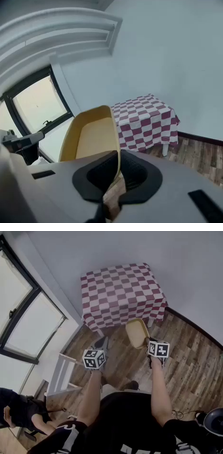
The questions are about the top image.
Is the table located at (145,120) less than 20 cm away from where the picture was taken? no
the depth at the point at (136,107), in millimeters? 746 mm
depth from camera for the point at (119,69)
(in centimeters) 122.3 cm
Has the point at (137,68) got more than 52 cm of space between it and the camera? yes
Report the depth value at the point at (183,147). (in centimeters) 68.1 cm
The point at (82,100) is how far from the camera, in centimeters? 103.9 cm
